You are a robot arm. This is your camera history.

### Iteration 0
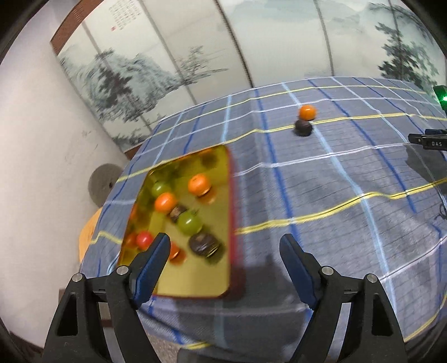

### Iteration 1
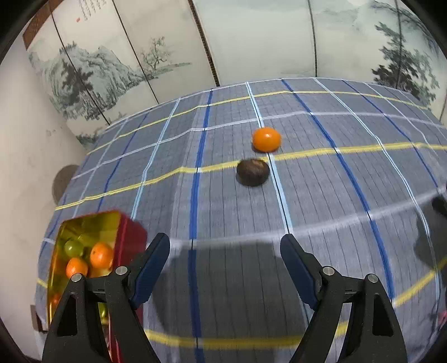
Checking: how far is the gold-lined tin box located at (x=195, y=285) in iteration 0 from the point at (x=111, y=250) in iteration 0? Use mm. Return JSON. {"result_mm": 195}
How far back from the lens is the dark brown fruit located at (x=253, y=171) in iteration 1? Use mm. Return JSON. {"result_mm": 187}
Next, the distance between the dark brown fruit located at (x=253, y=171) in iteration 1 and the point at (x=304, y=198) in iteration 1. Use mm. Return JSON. {"result_mm": 66}
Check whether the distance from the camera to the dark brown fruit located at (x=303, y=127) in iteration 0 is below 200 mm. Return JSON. {"result": false}
